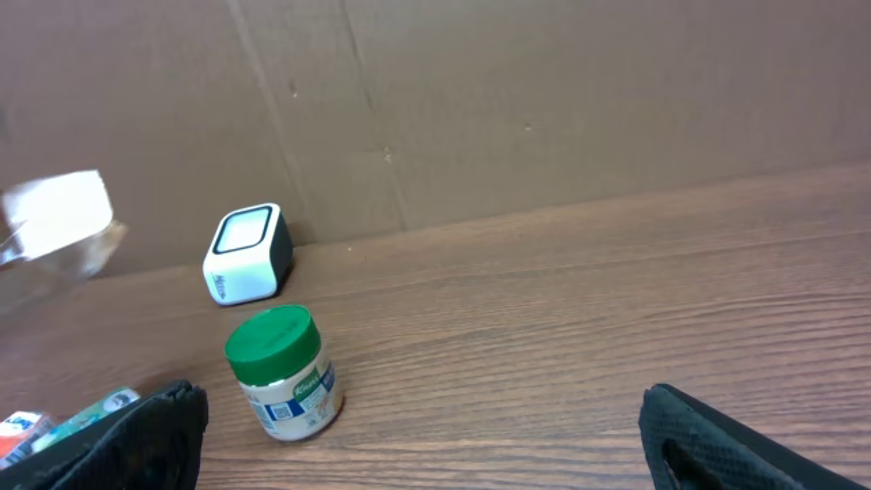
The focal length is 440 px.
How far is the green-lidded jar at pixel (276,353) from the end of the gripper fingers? 9.3 inches
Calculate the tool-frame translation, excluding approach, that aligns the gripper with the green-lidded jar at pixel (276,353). left 4.2 inches, then down 4.8 inches
